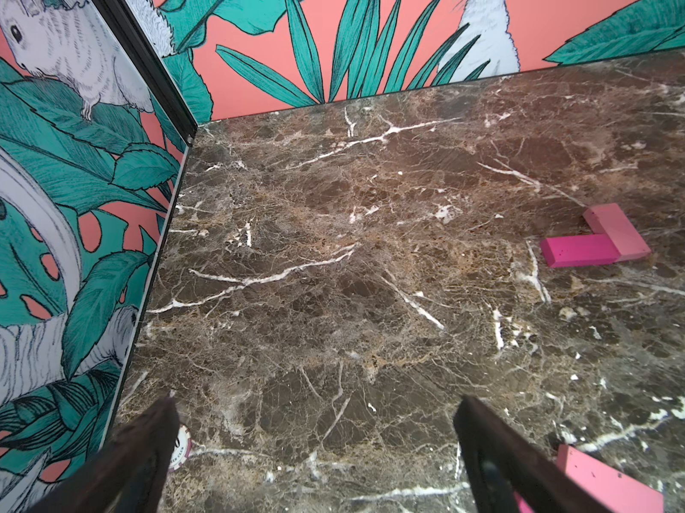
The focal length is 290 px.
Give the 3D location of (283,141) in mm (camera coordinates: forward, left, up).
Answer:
(478, 102, 184)

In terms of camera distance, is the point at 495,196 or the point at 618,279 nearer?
the point at 618,279

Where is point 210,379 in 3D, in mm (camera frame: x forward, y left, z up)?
(314, 150, -129)

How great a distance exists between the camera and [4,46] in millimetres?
251

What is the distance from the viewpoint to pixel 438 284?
1.132 feet

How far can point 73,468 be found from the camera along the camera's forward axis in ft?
0.965

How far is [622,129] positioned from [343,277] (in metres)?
0.424

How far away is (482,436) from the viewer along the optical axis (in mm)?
87

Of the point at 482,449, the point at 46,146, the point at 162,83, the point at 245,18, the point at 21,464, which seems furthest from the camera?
the point at 162,83

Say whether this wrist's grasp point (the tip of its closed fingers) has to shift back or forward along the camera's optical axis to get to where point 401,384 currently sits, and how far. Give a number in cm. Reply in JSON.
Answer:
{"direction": "forward", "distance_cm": 20.5}

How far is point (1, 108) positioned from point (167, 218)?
25.4cm

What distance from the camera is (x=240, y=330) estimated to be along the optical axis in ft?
1.103

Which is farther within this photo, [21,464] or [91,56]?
[91,56]

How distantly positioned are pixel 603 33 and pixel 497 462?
2.210ft

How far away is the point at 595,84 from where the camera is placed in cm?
46.6

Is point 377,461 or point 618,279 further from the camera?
point 618,279

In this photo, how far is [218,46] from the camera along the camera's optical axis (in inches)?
17.64

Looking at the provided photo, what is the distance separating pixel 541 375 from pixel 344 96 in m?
0.494

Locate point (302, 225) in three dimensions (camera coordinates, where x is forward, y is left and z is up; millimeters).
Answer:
(398, 58, 42)

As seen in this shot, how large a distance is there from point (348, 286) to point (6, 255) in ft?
1.127

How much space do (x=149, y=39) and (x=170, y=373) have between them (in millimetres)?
481

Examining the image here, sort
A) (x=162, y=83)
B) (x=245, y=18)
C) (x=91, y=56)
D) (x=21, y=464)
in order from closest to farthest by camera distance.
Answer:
(x=21, y=464)
(x=91, y=56)
(x=245, y=18)
(x=162, y=83)

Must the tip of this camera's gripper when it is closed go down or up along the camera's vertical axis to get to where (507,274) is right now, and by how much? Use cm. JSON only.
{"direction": "up", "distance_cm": 2.9}

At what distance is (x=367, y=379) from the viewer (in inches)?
11.97

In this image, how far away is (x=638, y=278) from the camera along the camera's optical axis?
13.17 inches

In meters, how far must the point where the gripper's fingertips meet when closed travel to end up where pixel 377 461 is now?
0.222

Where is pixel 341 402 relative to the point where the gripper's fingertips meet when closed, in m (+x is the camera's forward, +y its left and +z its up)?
(0.200, -0.006, -0.090)
